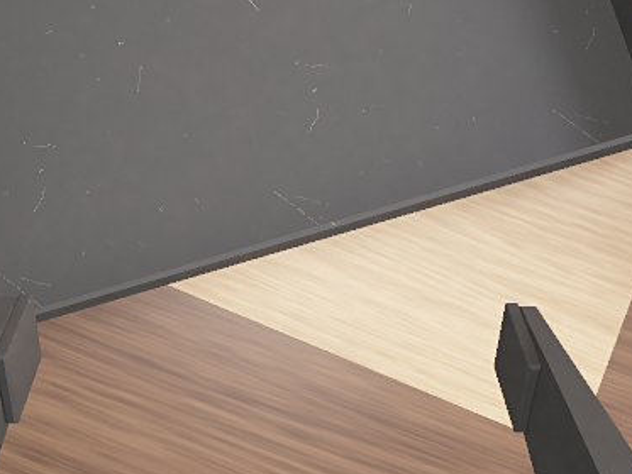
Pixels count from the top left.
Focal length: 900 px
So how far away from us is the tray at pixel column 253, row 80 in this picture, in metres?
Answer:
approximately 0.353 m
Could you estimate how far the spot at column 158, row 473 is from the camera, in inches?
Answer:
approximately 13.5 in
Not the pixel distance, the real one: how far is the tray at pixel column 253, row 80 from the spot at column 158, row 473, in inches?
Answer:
approximately 6.2 in
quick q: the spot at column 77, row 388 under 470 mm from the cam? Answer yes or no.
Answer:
yes
